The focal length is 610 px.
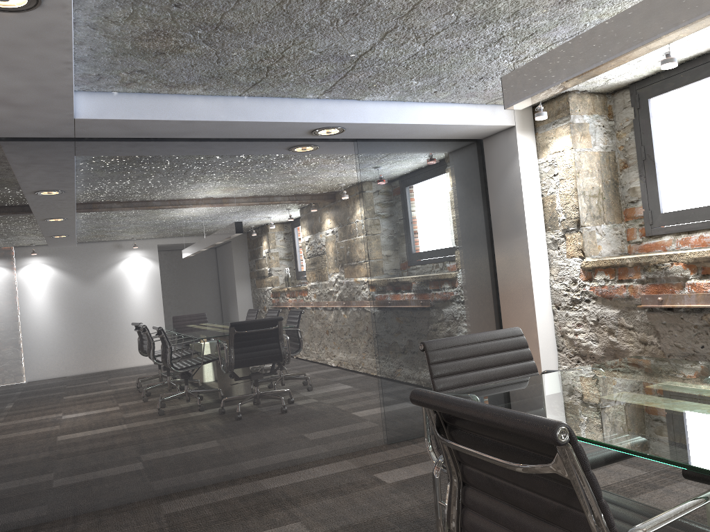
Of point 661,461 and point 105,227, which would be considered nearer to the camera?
point 661,461

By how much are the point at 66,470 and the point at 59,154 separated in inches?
66.6

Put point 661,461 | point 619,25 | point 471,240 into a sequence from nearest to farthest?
point 661,461 → point 619,25 → point 471,240

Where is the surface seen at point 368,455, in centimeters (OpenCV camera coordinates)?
(8, 118, 381)

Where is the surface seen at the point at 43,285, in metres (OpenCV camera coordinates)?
(-1.65, 0.10, 3.26)

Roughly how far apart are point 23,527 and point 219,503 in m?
1.00

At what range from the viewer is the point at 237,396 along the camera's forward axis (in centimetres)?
364

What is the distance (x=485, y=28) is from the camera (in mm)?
2728

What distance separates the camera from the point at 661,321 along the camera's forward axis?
11.0 feet

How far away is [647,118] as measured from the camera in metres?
3.78

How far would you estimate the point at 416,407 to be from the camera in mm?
4102

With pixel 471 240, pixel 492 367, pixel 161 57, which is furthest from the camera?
pixel 471 240

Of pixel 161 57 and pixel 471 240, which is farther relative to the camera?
pixel 471 240

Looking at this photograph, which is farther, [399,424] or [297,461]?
[399,424]

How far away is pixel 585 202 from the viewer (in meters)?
3.88

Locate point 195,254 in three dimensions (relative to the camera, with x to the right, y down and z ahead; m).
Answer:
(-0.93, -0.07, 3.59)

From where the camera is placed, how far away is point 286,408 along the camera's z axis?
12.3 feet

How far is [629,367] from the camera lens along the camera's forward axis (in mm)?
2070

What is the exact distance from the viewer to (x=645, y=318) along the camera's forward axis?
11.3 feet

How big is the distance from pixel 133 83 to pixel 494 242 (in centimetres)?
262

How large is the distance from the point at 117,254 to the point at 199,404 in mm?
969

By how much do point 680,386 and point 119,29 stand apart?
2.30 meters

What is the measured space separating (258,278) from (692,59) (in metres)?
2.81
